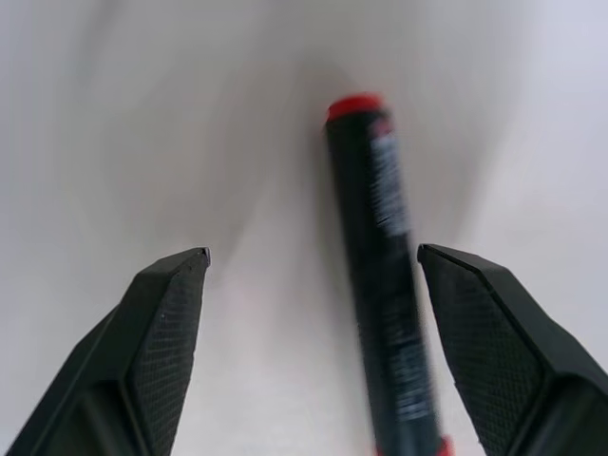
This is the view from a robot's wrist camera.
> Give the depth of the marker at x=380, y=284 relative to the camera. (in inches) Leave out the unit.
3.8
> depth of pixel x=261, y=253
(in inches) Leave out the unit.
4.4
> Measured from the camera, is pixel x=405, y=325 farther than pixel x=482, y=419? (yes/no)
Yes.
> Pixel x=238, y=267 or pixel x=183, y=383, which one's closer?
pixel x=183, y=383
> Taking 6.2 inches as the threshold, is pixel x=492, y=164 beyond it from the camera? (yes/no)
No.
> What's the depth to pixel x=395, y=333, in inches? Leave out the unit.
3.8
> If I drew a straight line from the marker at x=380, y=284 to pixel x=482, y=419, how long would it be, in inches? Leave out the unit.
1.5
